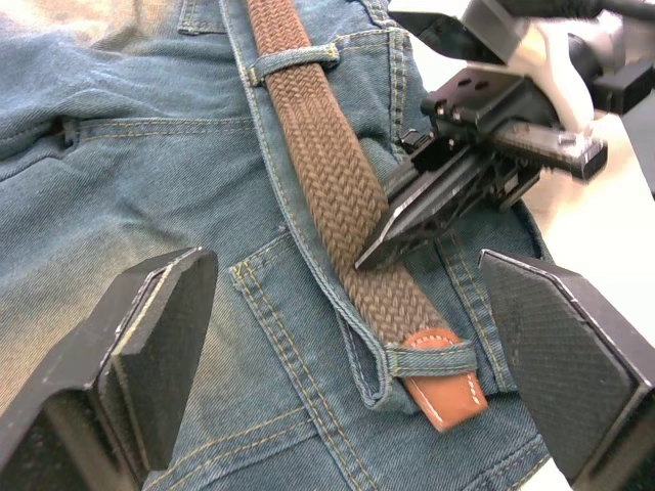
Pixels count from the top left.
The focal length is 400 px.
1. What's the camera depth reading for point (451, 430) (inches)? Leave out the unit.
5.9
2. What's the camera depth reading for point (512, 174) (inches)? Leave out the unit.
6.9
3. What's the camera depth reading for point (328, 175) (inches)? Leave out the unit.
7.1
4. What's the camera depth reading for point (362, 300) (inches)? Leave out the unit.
6.4
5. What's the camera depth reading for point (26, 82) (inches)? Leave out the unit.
8.1
